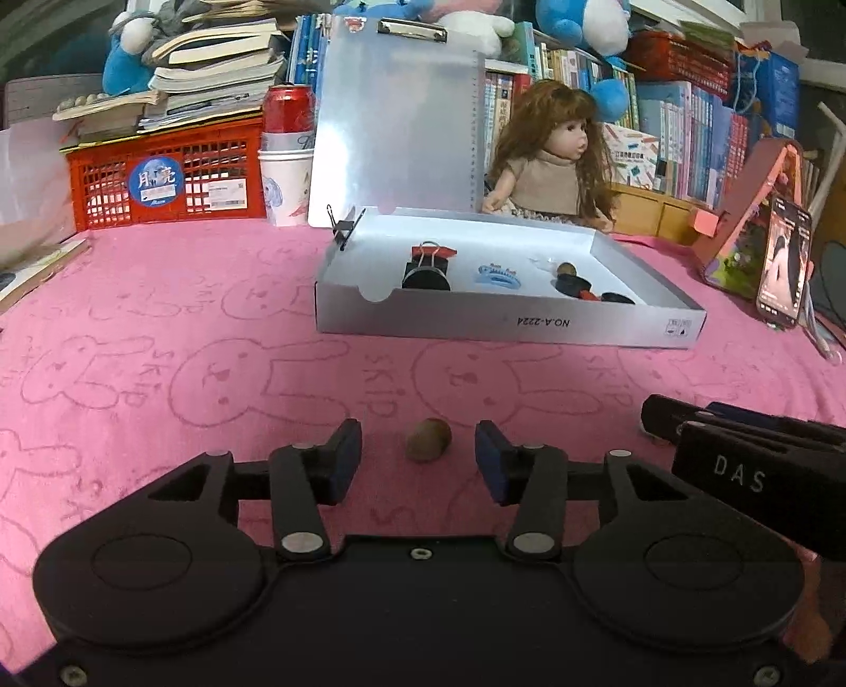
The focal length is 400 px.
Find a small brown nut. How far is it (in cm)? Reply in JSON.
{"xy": [428, 447], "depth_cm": 16.5}
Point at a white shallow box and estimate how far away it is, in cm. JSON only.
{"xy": [507, 324], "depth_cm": 25.1}
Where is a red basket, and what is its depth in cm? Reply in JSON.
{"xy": [163, 179], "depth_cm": 46.4}
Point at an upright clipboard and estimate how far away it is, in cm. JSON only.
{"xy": [397, 126], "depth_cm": 46.2}
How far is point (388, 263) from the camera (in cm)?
35.8
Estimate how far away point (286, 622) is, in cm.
4.1
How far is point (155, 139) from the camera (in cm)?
42.1
